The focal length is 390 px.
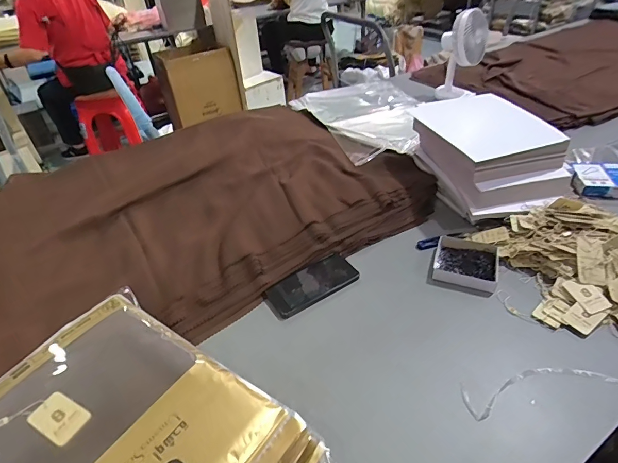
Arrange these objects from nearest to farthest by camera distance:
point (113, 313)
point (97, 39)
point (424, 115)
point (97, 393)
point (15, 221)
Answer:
1. point (97, 393)
2. point (113, 313)
3. point (15, 221)
4. point (424, 115)
5. point (97, 39)

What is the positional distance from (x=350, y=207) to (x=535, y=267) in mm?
356

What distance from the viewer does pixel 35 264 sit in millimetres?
699

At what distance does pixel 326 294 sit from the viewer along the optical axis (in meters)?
0.667

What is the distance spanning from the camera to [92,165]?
3.272 ft

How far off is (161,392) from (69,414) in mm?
101

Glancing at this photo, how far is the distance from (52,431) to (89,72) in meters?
2.241

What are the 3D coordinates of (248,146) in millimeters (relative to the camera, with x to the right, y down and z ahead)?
(-160, -226, 1028)

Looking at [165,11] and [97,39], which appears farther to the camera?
[165,11]

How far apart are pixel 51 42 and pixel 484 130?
2250mm

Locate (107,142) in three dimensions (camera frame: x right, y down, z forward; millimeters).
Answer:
(-1331, -586, 2565)

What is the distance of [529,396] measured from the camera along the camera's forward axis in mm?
527

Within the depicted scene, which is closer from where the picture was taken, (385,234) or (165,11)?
(385,234)

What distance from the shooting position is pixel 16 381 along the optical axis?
487mm

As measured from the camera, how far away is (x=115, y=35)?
2281 millimetres

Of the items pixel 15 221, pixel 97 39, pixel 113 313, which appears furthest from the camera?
pixel 97 39

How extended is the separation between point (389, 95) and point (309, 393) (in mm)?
1266

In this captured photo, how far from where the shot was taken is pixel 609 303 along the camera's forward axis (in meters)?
0.604

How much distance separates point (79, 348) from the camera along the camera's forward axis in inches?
20.02

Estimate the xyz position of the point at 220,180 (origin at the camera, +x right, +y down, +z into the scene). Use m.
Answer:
(-0.203, -0.118, 0.894)

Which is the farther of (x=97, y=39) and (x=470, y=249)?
(x=97, y=39)

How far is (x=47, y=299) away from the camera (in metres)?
0.639

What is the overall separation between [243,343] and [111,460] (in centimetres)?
22.3
